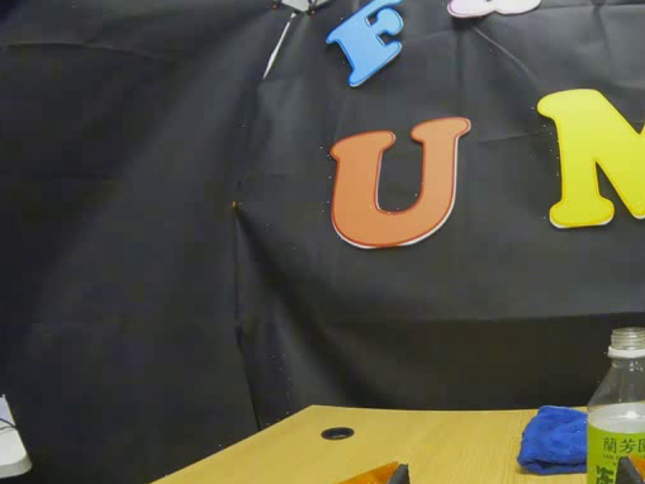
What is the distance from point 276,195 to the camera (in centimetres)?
88.8

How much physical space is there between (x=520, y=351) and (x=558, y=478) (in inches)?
11.51

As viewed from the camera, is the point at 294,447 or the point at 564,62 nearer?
the point at 294,447

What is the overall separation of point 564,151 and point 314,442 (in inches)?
25.06

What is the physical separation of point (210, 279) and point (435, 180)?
0.511 meters

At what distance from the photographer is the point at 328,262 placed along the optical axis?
0.771 m

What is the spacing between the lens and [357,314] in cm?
71.2

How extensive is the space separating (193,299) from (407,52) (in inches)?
29.49

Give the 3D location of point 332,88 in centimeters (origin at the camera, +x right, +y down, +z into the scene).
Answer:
(-1.1, -41.5, 92.9)

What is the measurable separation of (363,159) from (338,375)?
1.549 feet

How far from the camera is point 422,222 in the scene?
2.243 ft

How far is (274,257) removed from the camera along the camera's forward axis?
2.780 feet

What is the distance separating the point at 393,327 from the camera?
669 mm

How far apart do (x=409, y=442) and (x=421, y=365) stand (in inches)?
7.91

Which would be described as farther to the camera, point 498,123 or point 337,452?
point 498,123

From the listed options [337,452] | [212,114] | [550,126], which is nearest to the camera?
[337,452]

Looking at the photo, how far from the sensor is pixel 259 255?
34.54 inches

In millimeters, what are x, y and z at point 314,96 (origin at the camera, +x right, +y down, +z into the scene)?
(-50, -394, 947)

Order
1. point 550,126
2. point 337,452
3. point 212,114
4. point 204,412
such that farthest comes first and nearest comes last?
point 212,114 → point 204,412 → point 550,126 → point 337,452

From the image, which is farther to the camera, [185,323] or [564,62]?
[185,323]

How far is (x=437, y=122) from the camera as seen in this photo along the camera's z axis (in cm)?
73.0

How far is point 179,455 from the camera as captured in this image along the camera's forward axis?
2.297 ft

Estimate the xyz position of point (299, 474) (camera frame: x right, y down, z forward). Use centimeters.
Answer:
(-5.4, 28.7, 39.8)
